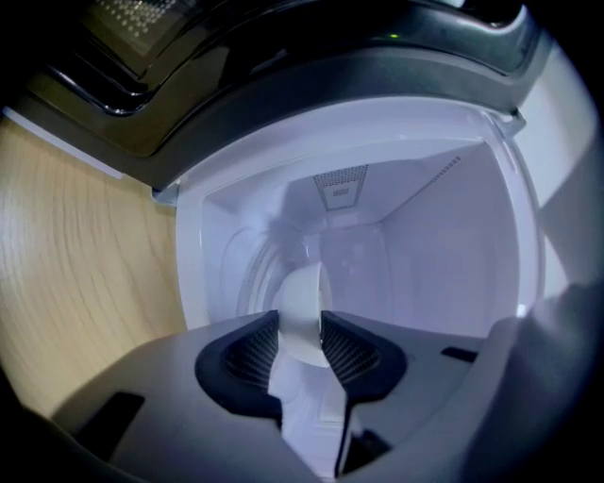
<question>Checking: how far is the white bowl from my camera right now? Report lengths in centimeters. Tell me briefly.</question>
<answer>Roughly 10.8 cm.</answer>
